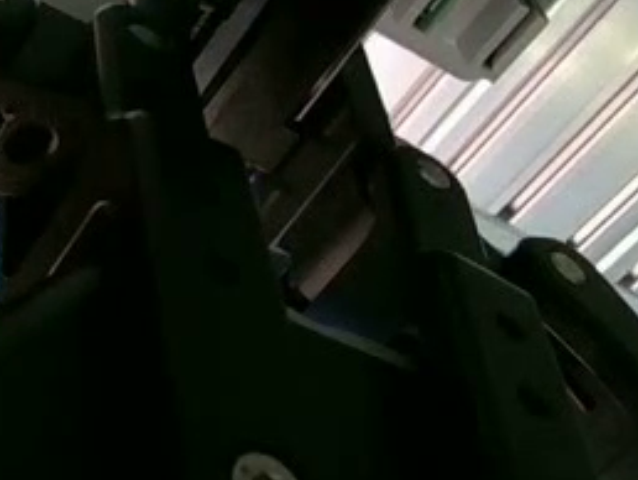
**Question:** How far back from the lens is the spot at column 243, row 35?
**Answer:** 5.2 inches

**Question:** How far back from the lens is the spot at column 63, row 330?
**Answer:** 3.2 inches

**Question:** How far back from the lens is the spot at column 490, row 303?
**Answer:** 4.1 inches

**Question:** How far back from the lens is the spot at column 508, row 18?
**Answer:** 15.6 inches

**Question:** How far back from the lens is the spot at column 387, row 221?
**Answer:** 4.9 inches

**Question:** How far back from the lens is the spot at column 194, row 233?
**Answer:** 3.5 inches

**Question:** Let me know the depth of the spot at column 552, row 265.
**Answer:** 5.2 inches

